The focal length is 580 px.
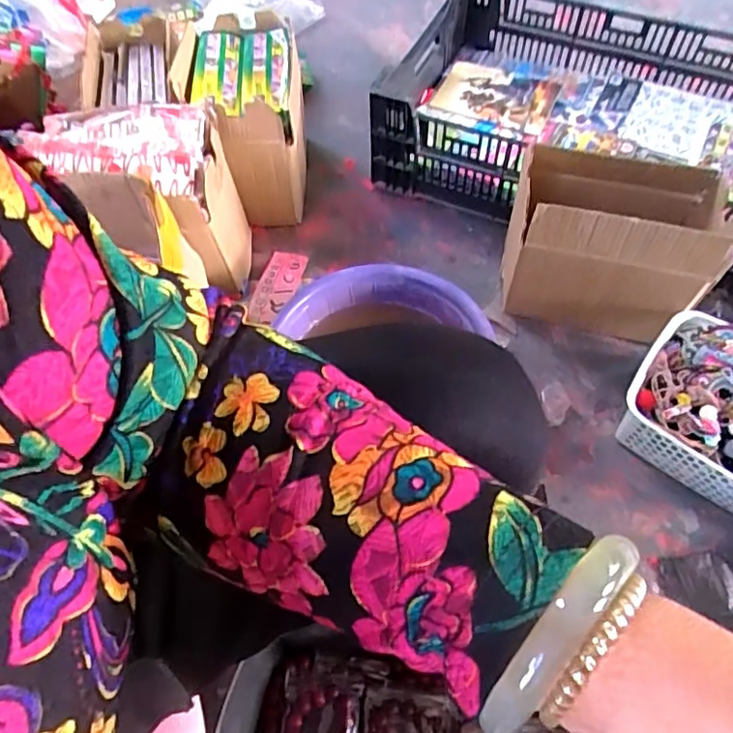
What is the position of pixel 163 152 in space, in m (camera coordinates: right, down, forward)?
(-0.256, -0.270, 0.741)

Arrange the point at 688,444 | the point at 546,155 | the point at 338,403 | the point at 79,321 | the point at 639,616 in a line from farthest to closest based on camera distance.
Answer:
the point at 546,155 > the point at 688,444 > the point at 338,403 > the point at 79,321 > the point at 639,616

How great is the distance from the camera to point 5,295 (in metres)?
0.162

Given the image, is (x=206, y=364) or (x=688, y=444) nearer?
(x=206, y=364)

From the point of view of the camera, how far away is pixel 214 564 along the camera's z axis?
23.8 cm

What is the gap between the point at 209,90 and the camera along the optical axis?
2.917 feet

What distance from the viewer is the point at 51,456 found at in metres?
0.179

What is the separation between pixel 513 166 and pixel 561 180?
5.27 inches

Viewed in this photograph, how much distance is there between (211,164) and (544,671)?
0.738 metres

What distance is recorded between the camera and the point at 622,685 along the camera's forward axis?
0.155 meters

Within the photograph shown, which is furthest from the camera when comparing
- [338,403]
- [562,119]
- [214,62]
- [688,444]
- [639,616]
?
[562,119]

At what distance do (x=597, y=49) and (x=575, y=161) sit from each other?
42.6 cm

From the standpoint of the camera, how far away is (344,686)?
1.912 feet

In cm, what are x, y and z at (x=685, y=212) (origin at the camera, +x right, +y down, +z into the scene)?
(41.6, -20.1, 76.7)

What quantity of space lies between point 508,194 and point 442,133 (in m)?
0.137

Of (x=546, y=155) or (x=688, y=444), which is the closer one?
(x=688, y=444)

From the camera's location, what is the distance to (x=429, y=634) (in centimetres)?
18.0

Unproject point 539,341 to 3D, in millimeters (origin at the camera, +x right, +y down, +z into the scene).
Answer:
(248, -35, 840)

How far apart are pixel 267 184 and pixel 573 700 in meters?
0.901

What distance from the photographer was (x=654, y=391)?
70.3cm

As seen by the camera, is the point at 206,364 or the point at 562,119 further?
the point at 562,119

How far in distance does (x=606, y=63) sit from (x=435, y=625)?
1116 mm

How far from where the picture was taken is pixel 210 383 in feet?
0.765
